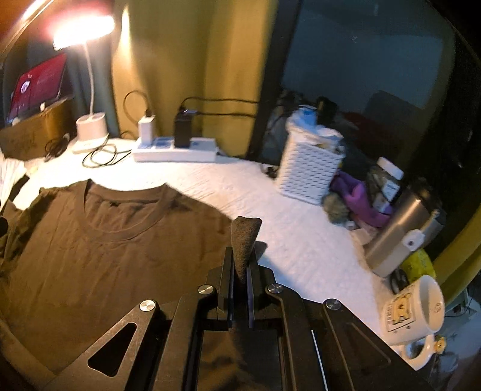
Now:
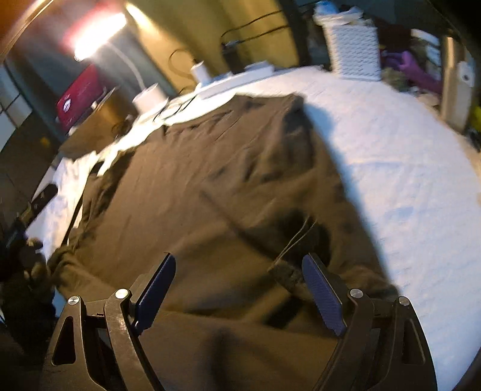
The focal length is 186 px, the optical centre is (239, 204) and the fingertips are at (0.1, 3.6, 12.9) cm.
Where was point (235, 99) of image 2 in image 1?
[163, 190]
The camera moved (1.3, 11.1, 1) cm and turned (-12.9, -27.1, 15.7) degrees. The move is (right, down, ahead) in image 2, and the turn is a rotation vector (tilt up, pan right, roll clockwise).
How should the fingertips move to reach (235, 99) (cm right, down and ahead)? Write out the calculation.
Match in image 1: (163, 190)
Lens distortion: too large to triangulate
Estimated depth ≈ 28.5 cm
Right of the camera ≈ -0.6 cm
Down from the camera ≈ -18.3 cm
Offset = (right, down, depth) - fingertips = (-0.6, -18.3, 28.5) - (0.1, 3.6, 12.9) = (-0.7, -21.9, 15.6) cm
Between the fingers? no
